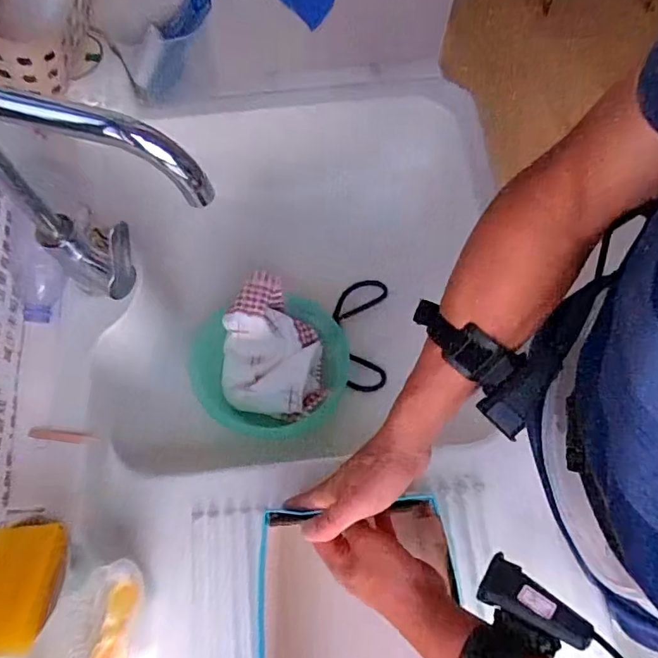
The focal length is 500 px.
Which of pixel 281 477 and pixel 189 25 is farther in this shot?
pixel 189 25

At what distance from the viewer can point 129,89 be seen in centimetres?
70.5

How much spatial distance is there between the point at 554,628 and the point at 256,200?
673 millimetres

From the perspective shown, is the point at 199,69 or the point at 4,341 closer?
the point at 4,341

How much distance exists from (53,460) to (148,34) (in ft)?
1.82

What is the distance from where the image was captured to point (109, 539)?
0.55 m

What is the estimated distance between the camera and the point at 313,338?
75.9 cm

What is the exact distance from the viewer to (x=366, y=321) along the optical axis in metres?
0.80

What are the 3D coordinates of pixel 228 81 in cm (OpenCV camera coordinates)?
(-14.6, -35.7, 73.3)

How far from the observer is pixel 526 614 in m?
0.36

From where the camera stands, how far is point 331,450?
2.319 ft

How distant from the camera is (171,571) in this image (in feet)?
1.83

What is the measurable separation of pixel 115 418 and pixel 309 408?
0.874 feet

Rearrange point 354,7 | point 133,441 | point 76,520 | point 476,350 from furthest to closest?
point 354,7, point 133,441, point 76,520, point 476,350

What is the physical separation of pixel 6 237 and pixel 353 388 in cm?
49.9

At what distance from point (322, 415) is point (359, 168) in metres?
0.39

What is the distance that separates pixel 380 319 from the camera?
2.644 feet

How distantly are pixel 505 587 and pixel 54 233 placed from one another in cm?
54.7

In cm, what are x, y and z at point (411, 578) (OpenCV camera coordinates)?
(6.8, 20.7, 41.2)

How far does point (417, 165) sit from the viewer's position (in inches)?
31.26

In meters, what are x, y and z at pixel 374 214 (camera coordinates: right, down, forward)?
(0.074, -0.190, 0.847)

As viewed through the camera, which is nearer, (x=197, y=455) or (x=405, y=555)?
(x=405, y=555)

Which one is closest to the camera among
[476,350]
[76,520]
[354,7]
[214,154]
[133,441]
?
[476,350]
